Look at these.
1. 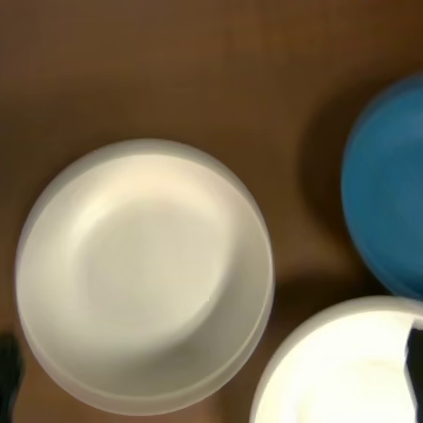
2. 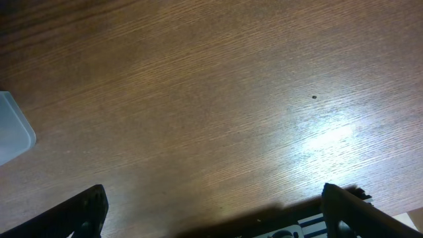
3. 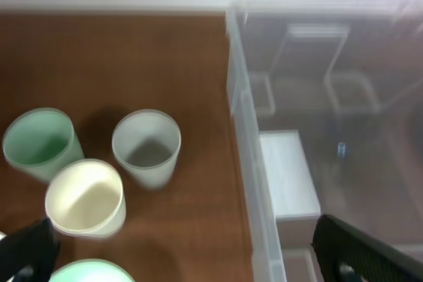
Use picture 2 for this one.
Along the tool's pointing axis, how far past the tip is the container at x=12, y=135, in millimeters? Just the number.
160

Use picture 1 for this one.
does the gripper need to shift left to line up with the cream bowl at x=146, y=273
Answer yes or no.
yes

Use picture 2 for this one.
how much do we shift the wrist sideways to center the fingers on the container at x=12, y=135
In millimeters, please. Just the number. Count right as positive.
-249

